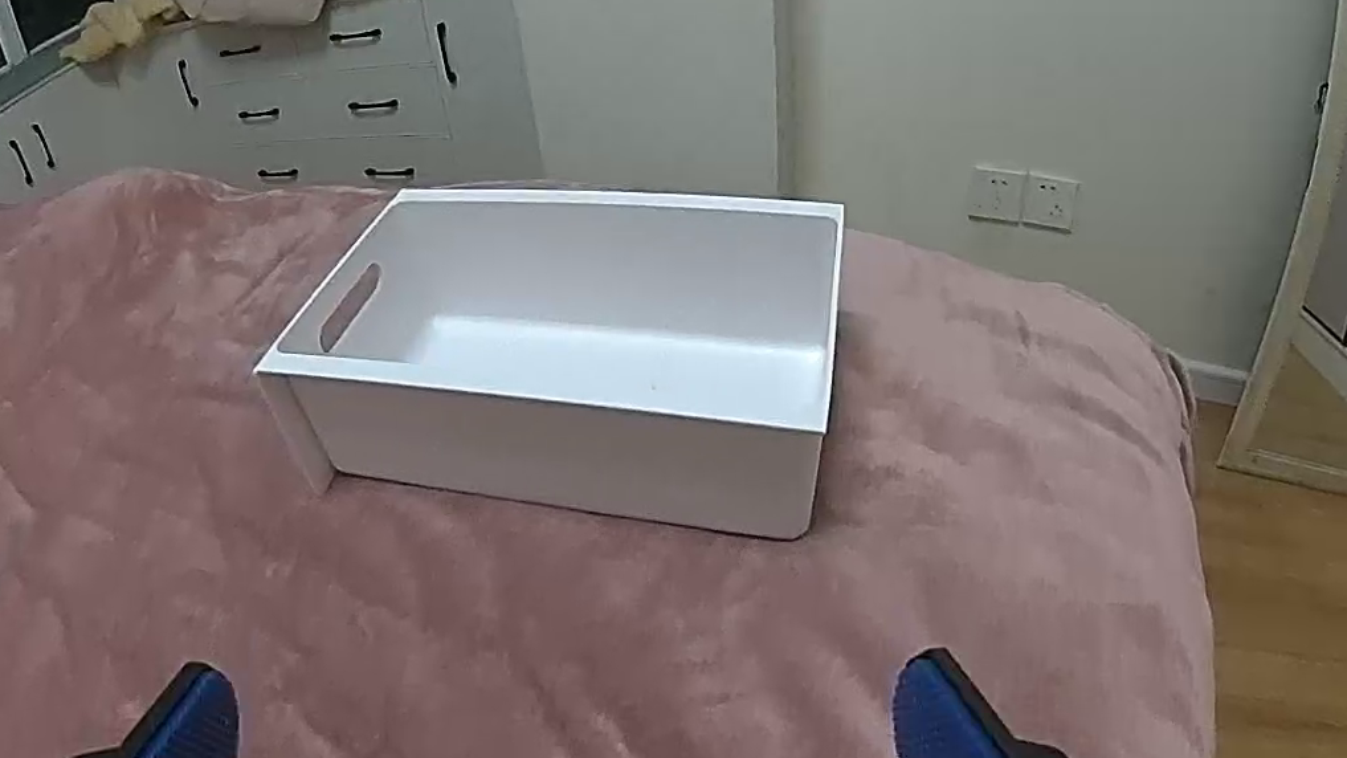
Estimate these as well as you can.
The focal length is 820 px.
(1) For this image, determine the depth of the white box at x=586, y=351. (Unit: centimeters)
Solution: 53.0
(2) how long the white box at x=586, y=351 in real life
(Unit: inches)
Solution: 12.8
